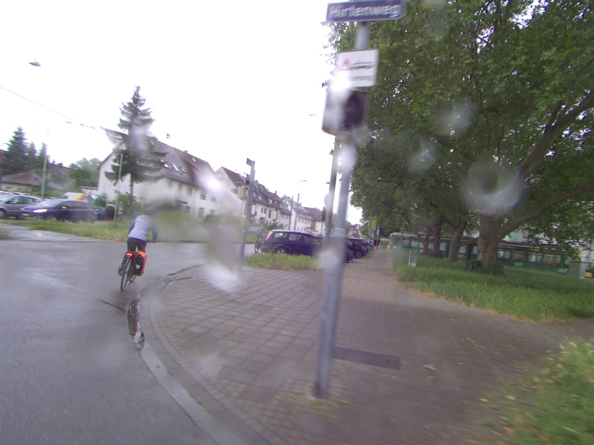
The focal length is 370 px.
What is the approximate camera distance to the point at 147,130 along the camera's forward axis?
132 ft

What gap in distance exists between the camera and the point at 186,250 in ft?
56.7

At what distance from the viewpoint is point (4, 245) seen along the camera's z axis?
415 inches

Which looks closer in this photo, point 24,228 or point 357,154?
point 357,154

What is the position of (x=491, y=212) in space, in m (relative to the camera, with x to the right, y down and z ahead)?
(8.69, -0.44, 16.29)

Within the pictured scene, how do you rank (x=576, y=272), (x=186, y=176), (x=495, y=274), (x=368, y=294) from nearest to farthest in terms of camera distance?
(x=368, y=294) → (x=495, y=274) → (x=576, y=272) → (x=186, y=176)

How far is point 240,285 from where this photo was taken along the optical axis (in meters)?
9.43

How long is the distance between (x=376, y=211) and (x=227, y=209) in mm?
35731

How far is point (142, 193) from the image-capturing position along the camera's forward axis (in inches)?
1982

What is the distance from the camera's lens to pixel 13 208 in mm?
23408

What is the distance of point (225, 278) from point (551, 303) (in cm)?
864

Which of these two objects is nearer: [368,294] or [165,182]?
[368,294]

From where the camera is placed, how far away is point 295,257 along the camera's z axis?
16370 mm

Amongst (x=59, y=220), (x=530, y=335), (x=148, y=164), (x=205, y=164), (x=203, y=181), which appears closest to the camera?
(x=530, y=335)

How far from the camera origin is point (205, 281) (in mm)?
9704

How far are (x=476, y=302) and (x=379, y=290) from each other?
8.47 ft

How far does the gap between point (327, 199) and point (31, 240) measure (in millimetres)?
11719

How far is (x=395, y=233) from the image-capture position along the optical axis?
198ft

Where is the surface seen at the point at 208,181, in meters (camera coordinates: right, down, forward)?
(-15.19, -6.76, 63.30)

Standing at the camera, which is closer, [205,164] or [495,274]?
[495,274]

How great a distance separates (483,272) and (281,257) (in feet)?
30.6

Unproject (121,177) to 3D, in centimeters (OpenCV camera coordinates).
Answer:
(-1975, -483, 4171)

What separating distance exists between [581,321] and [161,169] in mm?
44152
